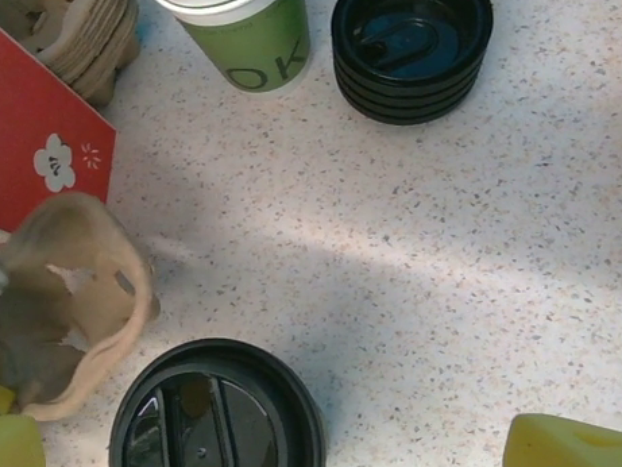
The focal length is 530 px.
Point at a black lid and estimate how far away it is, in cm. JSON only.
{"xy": [217, 440], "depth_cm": 19.8}
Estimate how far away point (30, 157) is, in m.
0.31
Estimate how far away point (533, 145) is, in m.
0.32
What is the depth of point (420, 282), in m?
0.31
